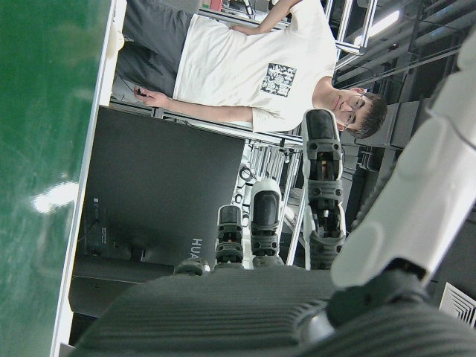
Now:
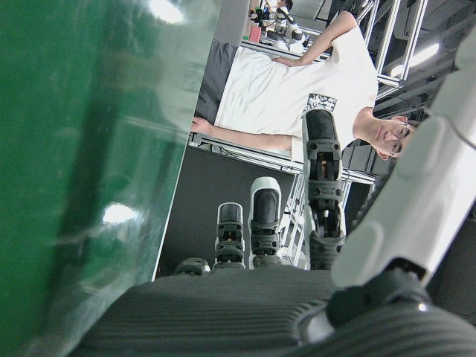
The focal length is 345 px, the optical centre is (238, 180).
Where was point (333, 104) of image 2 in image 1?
[292, 74]
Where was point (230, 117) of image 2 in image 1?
[188, 89]
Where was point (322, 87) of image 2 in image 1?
[281, 57]
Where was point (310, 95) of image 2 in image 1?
[269, 65]
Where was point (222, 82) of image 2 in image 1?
[178, 52]
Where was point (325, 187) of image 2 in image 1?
moved
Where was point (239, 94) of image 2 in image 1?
[196, 64]
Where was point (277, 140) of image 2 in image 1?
[238, 112]
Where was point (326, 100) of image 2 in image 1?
[286, 70]
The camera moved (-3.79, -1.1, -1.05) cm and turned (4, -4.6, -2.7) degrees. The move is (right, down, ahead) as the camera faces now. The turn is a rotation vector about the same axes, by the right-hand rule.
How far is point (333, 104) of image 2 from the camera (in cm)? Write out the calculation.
Match in image 1: (292, 74)
Lens distortion: small
Corrected for the turn = (292, 74) rotated by (-4, 4.6, 2.7) degrees = (324, 102)
Disparity in x = 324 - 333 = -9 px, too small to triangulate
Estimated depth ≈ 140.8 cm
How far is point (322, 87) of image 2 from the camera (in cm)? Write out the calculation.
Match in image 1: (281, 57)
Lens distortion: small
Corrected for the turn = (281, 57) rotated by (-4, 4.6, 2.7) degrees = (313, 85)
Disparity in x = 313 - 322 = -9 px, too small to triangulate
Estimated depth ≈ 140.5 cm
